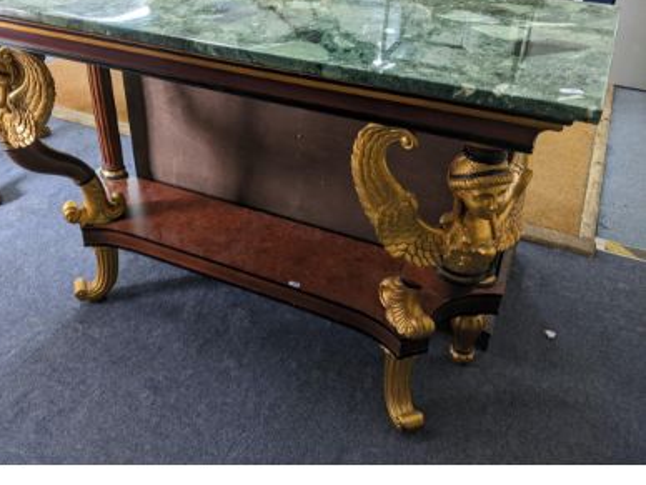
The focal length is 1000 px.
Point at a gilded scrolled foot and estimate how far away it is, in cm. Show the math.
Location: (400, 392)
Edges: (385, 349), (408, 430)
Size in the image = sqrt((408 - 385)^2 + (430 - 349)^2) = 84 px
Physical size: about 18.0 cm
Depth = focal length * physical size / size in the image = 1000 * 18.0 / 84 = 214.3 cm
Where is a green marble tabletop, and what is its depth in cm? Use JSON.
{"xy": [308, 25], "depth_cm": 177.5}
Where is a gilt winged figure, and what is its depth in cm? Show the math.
Location: (457, 227)
Edges: (352, 172), (518, 237)
Size in the image = sqrt((518 - 352)^2 + (237 - 172)^2) = 178 px
Physical size: about 32.3 cm
Depth = focal length * physical size / size in the image = 1000 * 32.3 / 178 = 181.5 cm
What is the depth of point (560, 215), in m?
2.856
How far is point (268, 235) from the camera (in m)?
2.350
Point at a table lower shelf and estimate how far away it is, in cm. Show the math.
Location: (280, 259)
Edges: (84, 229), (493, 312)
Size in the image = sqrt((493 - 84)^2 + (312 - 229)^2) = 417 px
Physical size: about 95.6 cm
Depth = focal length * physical size / size in the image = 1000 * 95.6 / 417 = 229.3 cm
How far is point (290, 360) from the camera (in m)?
2.320
